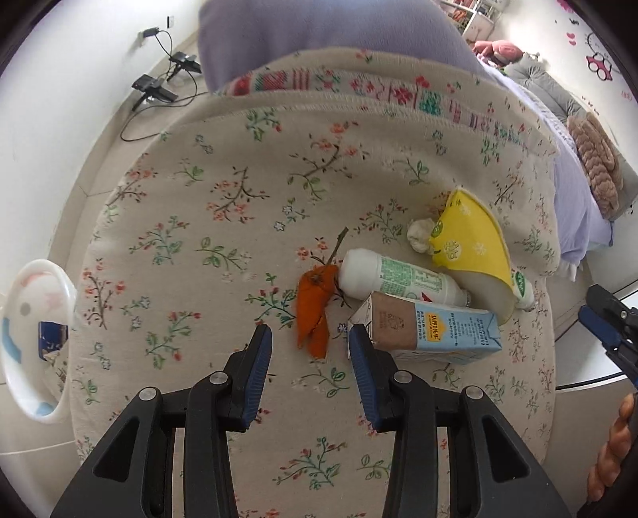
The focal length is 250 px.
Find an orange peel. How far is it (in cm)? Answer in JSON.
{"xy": [313, 311], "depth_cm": 17.2}
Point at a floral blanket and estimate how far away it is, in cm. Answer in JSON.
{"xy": [223, 207], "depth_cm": 19.7}
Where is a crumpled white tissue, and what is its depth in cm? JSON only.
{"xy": [421, 235], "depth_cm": 20.4}
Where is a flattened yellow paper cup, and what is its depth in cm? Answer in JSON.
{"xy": [471, 243], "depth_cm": 14.9}
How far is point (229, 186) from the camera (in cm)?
20.0
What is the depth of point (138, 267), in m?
0.162
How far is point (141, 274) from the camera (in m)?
0.161
